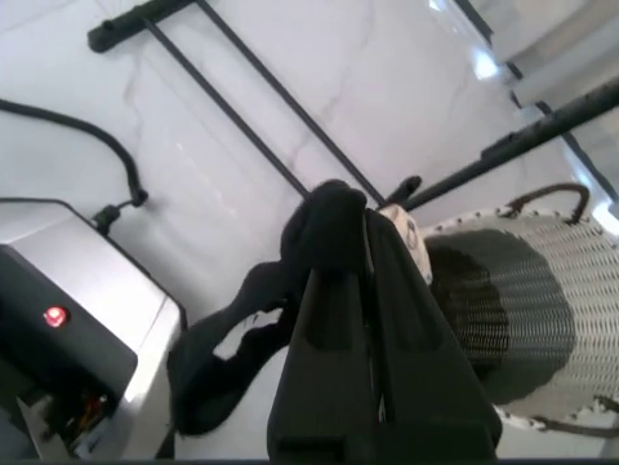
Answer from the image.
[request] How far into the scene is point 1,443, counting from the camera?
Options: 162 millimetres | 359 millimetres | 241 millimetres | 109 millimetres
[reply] 359 millimetres
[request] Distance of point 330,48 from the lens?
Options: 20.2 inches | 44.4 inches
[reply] 44.4 inches
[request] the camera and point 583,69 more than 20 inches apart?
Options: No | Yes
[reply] Yes
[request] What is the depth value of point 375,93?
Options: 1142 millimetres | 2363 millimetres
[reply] 1142 millimetres
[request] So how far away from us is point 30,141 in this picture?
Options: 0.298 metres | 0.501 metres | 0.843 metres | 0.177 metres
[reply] 0.843 metres
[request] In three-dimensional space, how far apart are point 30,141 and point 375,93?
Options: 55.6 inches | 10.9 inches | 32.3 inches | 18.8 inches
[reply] 32.3 inches
